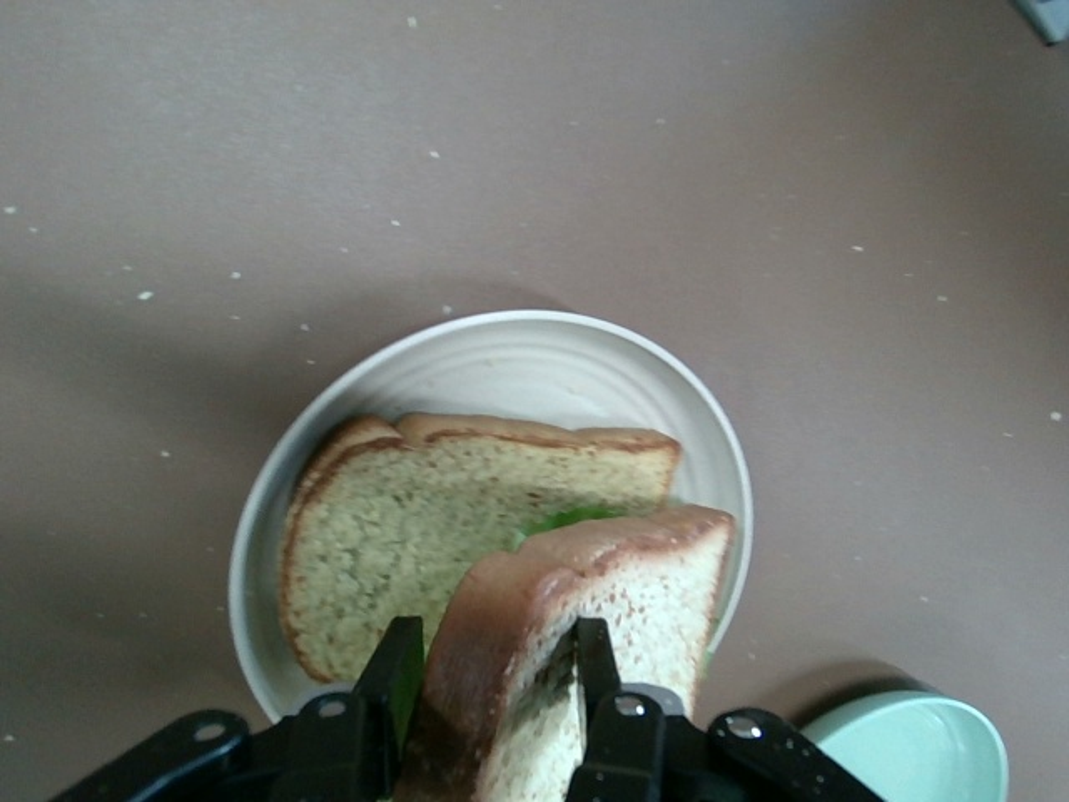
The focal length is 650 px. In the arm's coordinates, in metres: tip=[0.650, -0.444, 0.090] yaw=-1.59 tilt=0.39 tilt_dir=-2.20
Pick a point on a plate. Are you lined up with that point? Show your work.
Plate: pixel (573, 371)
Going straight down, the gripper lands at: (499, 653)
Gap right in the picture ≈ 0.057 m
Gap up in the picture ≈ 0.046 m
Picture right, in the arm's axes = (cos(yaw), sin(yaw)) = (cos(-1.59), sin(-1.59)) = (-0.019, -1.000)
Picture up, in the arm's axes = (-sin(yaw), cos(yaw)) = (1.000, -0.019)
Move = gap right × picture right + gap up × picture up = 0.057 × (-0.019, -1.000) + 0.046 × (1.000, -0.019) = (0.045, -0.058) m
New position = tip + move = (0.650, -0.444) + (0.045, -0.058) = (0.695, -0.502) m
Distance to move = √(0.045² + (-0.058)²) = 0.073 m
Lined up (within 0.02 m)? 0.073 ≥ 0.02, so no
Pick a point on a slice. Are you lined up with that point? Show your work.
Slice: pixel (398, 505)
Going straight down, the gripper lands at: (499, 653)
Gap right in the picture ≈ -0.015 m
Gap up in the picture ≈ 0.009 m
Picture right, in the arm's axes = (cos(yaw), sin(yaw)) = (cos(-1.59), sin(-1.59)) = (-0.019, -1.000)
Picture up, in the arm's axes = (-sin(yaw), cos(yaw)) = (1.000, -0.019)
Move = gap right × picture right + gap up × picture up = -0.015 × (-0.019, -1.000) + 0.009 × (1.000, -0.019) = (0.009, 0.015) m
New position = tip + move = (0.650, -0.444) + (0.009, 0.015) = (0.659, -0.429) m
Distance to move = √(0.009² + 0.015²) = 0.017 m
Lined up (within 0.02 m)? 0.017 < 0.02, so yes
